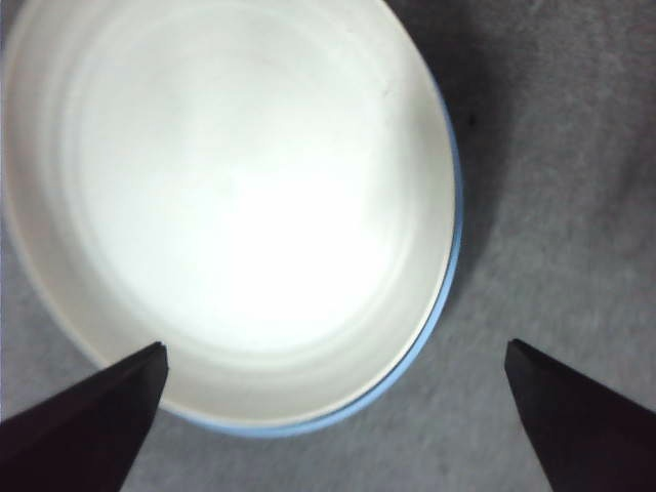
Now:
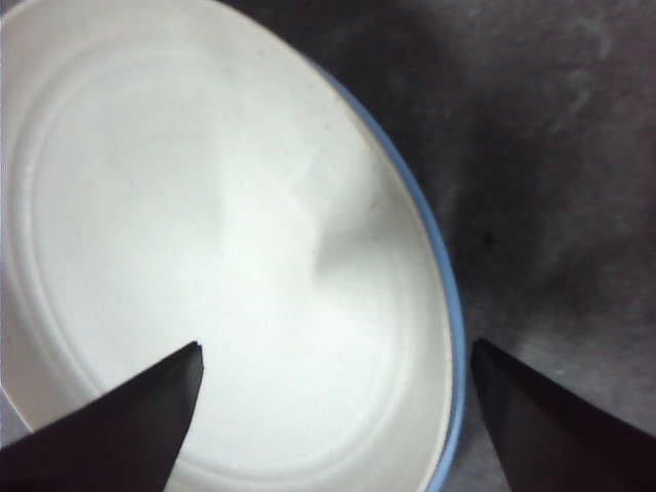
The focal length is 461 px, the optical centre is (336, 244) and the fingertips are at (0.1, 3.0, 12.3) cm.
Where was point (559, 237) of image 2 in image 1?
[523, 111]
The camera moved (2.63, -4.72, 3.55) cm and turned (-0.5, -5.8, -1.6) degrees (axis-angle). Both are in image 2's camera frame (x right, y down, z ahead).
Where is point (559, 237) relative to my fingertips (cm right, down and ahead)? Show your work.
Match in image 1: (523, 111)
Lens distortion: small
Without the rotation = (523, 111) rotated by (0.5, 5.8, 1.6) degrees = (584, 106)
Parallax in y = 106 - 237 = -131 px
Pixels from centre = 106 - 244 = -138 px
Depth = (focal length × move down - pixels from centre × move ahead) / parallax = (461 × (-4.72) - (-138) × 3.55) / (-131) = (-2175.92 - (-489.9)) / (-131) = -1686.02 / (-131) = 12.9 cm
Right of the camera = (x - centre x) × depth / focal length = (559 - 336) × 12.9 / 461 = 6.2 cm
Down from the camera = (y - centre y) × depth / focal length = (237 - 244) × 12.9 / 461 = -0.2 cm
From the fingertips = (right, down, depth) - fingertips = (6.2, -0.2, 12.9) - (0.1, 3.0, 12.3) = (6.1, -3.2, 0.6) cm
If I closed now, would that point be between the fingertips? no
